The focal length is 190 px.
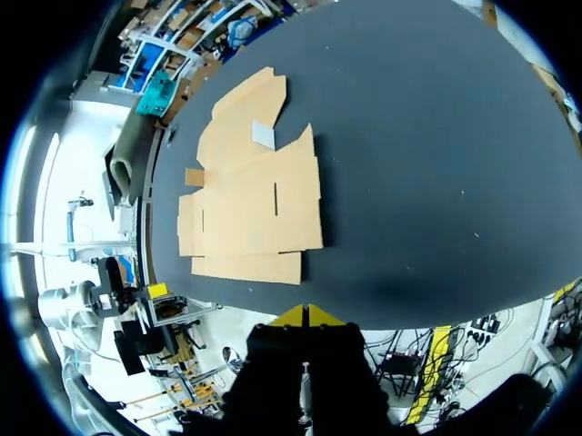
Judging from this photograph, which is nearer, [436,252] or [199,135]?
[436,252]

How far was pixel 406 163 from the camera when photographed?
0.535 feet

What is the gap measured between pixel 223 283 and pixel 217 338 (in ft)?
6.18

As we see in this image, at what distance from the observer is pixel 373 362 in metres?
0.76

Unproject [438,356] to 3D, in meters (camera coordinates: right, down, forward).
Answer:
(0.691, 0.634, 0.634)

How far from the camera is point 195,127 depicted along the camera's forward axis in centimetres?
41.4

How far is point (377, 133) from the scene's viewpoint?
177mm

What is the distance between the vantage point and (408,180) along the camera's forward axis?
0.533 ft

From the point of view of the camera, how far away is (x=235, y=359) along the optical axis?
5.045 ft

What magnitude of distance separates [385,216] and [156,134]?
2.46 metres

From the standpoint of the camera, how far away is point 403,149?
16.4 centimetres

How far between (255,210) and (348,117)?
177 millimetres

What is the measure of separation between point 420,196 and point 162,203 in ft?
2.29

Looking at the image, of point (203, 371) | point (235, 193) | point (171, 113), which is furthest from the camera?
point (203, 371)

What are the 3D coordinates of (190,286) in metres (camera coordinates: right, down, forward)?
(-0.269, 0.128, 0.385)

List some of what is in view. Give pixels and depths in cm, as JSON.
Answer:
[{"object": "cardboard", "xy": [251, 204], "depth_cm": 26.9}]

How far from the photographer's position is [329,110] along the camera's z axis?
0.21m

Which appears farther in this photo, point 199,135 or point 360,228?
point 199,135
